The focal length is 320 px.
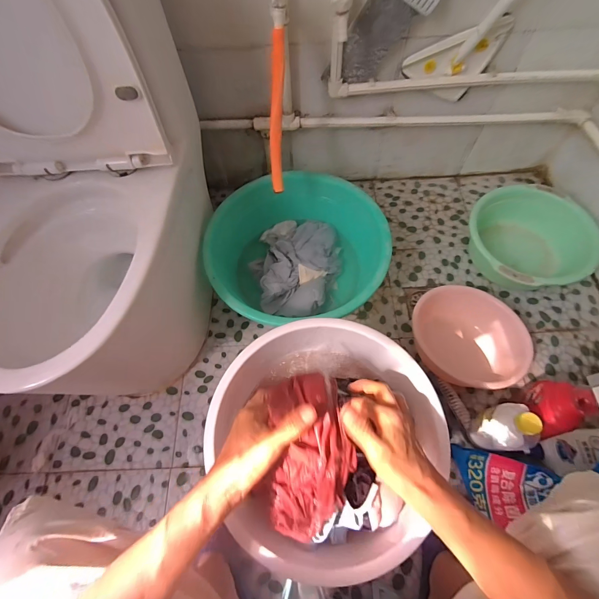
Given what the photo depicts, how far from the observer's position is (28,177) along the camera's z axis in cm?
62.5

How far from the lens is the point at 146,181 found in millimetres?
613

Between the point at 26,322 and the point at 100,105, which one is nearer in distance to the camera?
the point at 100,105

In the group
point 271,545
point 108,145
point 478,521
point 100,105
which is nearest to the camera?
point 478,521

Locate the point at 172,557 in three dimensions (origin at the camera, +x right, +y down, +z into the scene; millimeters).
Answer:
(-116, 235, 290)

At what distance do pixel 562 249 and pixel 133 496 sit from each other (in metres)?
1.193

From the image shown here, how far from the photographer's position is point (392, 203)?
1.019 metres

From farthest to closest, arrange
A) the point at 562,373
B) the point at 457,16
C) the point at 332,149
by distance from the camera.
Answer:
the point at 332,149 → the point at 562,373 → the point at 457,16

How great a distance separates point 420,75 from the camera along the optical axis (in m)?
0.758

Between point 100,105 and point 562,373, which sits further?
point 562,373

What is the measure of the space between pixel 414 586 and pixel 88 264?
3.066 ft

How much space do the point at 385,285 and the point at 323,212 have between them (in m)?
0.280

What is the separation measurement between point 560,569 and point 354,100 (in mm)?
932

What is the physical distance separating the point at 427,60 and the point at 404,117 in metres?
0.136

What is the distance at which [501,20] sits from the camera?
2.147ft

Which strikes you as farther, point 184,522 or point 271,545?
point 271,545

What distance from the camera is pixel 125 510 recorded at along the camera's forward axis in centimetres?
68.5

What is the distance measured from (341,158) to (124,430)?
98.1cm

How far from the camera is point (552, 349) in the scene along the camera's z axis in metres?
0.802

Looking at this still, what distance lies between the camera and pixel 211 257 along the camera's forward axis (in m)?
0.783

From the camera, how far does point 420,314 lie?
29.93 inches

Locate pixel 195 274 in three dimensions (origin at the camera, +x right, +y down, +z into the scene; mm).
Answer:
(-283, -67, 865)

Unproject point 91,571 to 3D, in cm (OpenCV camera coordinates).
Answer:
(-19.5, 25.5, 29.8)
